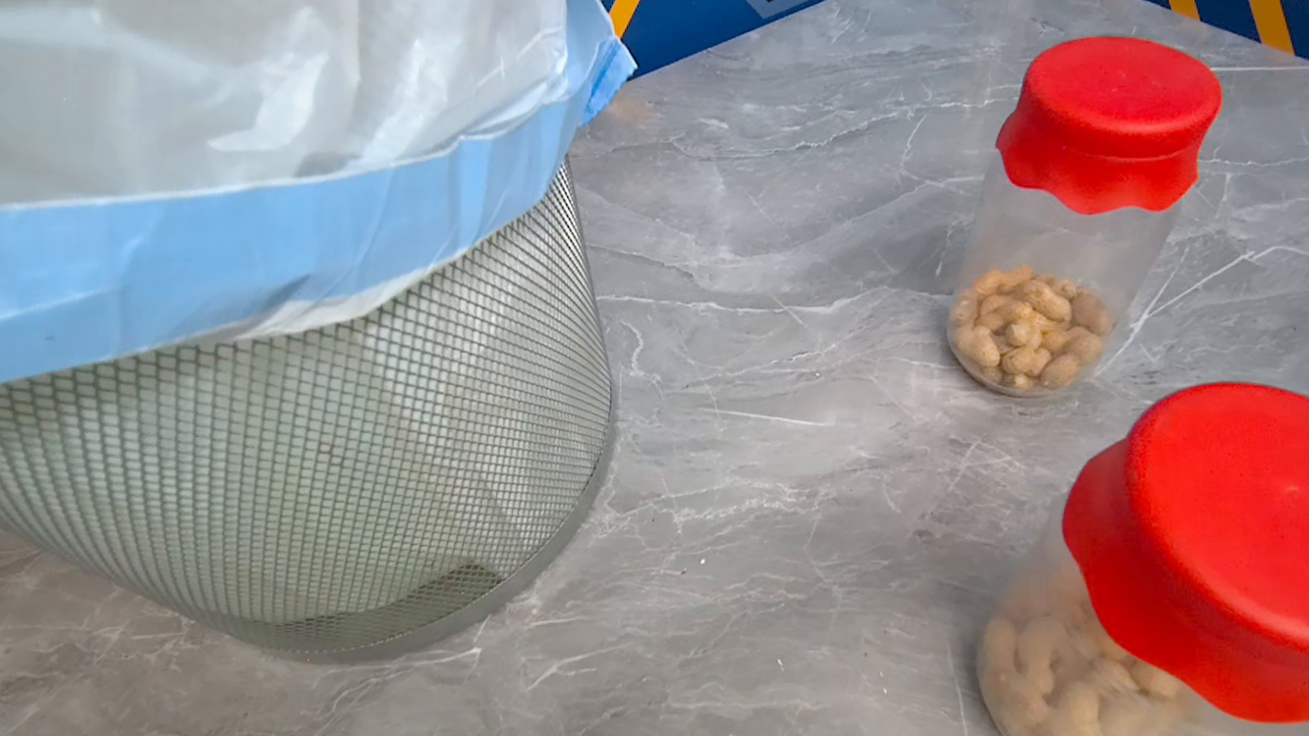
Give me the width of the jar near (1120,103), please. Measure in centimetres.
It's about 7.1 centimetres across.
Which sits in front relative to the camera, the jar near (1120,103) or the red lid near (1270,542)?
The red lid is closer to the camera.
